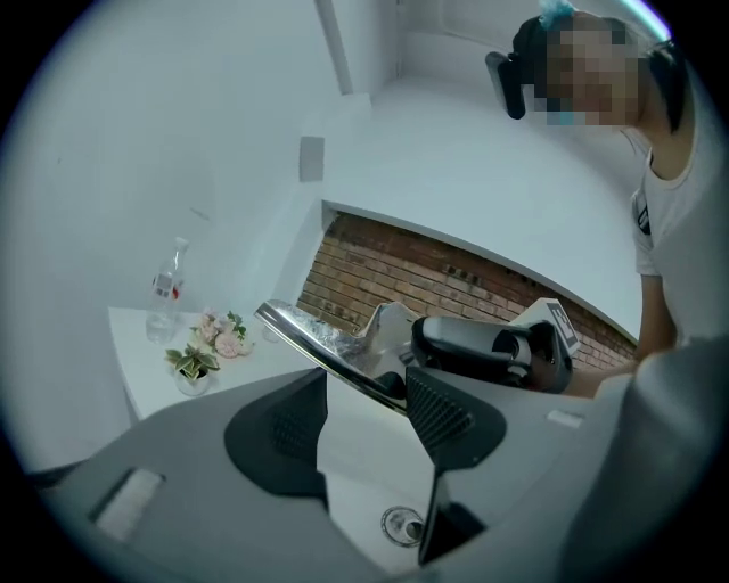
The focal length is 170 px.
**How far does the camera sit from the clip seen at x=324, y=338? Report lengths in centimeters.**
Approximately 10.0 cm.

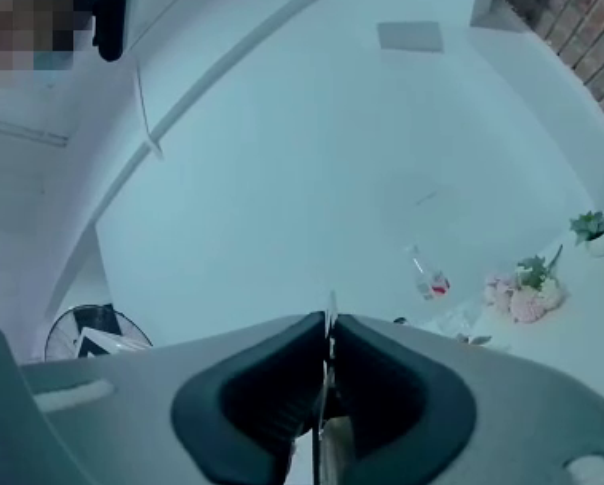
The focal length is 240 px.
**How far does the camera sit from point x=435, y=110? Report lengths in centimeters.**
Approximately 65.0 cm.

